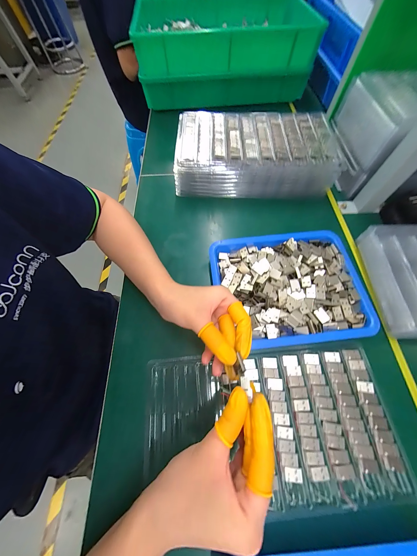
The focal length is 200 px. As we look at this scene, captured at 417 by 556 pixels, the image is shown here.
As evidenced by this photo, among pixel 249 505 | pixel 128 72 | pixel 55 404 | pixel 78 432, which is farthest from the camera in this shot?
pixel 128 72

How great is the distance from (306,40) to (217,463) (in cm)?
78.8

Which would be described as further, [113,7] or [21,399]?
[113,7]

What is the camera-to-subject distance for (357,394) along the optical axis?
24.6 cm

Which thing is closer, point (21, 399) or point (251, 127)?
point (21, 399)

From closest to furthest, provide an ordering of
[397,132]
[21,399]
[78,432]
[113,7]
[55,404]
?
[21,399] < [55,404] < [397,132] < [78,432] < [113,7]

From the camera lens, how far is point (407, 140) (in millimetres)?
279

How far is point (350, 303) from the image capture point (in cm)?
28.0

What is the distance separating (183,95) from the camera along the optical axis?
0.523m

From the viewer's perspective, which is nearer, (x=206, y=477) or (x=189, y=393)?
(x=206, y=477)

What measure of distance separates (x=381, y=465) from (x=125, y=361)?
321 mm

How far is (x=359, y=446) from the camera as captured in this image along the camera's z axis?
0.224 meters

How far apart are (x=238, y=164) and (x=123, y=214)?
21.7 centimetres

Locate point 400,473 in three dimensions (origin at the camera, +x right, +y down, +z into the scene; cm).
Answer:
(20.7, 21.1, 21.3)

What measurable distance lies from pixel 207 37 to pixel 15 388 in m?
0.730

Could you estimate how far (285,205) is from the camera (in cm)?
39.7

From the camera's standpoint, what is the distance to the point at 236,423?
0.164m

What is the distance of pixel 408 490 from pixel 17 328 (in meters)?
0.440

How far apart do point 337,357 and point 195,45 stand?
711mm

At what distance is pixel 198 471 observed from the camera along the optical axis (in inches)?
5.93

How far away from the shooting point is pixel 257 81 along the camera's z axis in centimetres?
49.2

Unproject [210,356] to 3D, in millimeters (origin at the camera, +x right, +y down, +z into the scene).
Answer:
(2, 84, 209)

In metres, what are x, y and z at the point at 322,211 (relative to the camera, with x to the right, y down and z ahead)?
(0.221, -0.129, 0.384)
